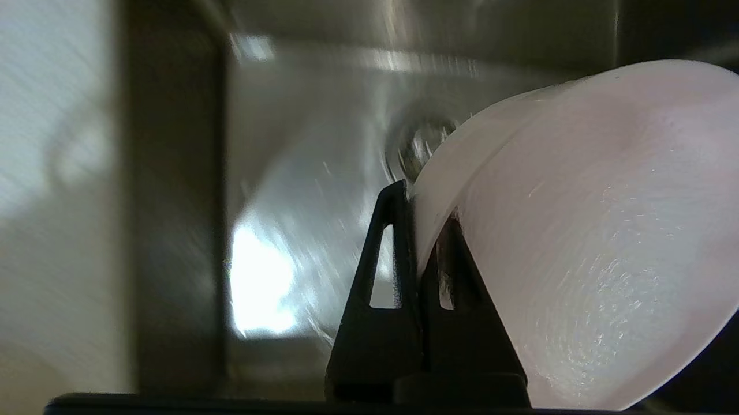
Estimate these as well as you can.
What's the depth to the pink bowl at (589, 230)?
5.9 in
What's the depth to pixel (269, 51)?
15.3 in
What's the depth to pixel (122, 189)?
7.7 in
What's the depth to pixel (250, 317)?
16.8 in
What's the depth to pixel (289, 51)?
15.5 in
